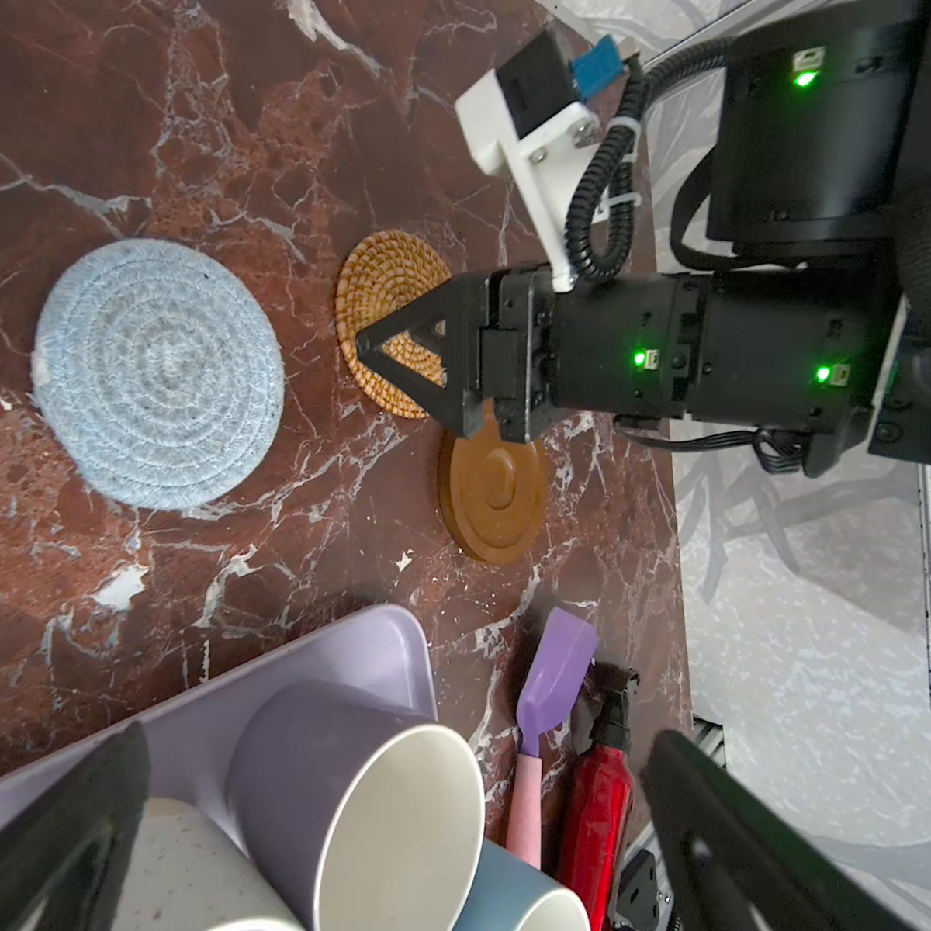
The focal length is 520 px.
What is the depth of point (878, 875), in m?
0.55
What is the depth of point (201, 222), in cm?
24.5
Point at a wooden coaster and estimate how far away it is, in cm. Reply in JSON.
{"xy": [394, 266], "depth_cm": 31.6}
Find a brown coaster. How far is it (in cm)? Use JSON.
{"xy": [493, 476], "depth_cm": 37.1}
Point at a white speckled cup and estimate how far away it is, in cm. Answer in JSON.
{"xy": [192, 887], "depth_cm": 15.6}
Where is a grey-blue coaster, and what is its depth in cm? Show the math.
Position in the image: (157, 366)
Edges: (58, 438), (259, 306)
Apparent size = √((259 - 58)² + (438 - 306)²) = 240 px
Physical size ≈ 10.3 cm
Depth = focal length · physical size / apparent size = 520 · 10.3 / 240 = 22.3 cm
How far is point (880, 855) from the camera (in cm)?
54.4
